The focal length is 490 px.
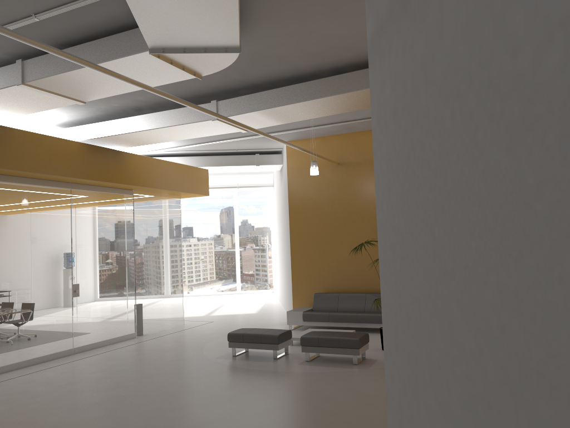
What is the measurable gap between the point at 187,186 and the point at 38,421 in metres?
7.20

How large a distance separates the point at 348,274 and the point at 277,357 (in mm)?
3757

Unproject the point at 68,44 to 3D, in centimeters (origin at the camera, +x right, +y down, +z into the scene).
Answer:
(-269, -211, 613)

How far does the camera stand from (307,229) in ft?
39.6

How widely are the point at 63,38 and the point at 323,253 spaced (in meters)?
7.56

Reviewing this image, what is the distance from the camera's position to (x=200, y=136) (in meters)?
9.38

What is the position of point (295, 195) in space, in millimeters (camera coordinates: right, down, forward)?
(256, -449, 12255)

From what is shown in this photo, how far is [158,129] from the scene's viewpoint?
8654 millimetres

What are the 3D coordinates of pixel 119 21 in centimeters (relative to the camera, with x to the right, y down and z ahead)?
(-187, -217, 558)

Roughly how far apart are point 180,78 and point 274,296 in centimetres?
1308

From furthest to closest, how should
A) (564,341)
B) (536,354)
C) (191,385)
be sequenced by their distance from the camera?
(191,385)
(536,354)
(564,341)

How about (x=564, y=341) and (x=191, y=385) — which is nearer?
(x=564, y=341)

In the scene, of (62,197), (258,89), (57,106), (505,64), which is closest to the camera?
(505,64)

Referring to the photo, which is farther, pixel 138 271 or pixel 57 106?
pixel 138 271

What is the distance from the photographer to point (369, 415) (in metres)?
5.43

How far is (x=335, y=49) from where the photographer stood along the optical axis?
664 centimetres

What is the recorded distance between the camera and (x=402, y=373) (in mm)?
3681

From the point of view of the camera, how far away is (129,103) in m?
8.71

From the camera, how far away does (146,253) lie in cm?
1142

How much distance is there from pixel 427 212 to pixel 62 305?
8.17 m

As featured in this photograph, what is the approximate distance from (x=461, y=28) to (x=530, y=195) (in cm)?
104

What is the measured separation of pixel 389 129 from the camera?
12.4 feet

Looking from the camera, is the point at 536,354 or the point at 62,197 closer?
the point at 536,354
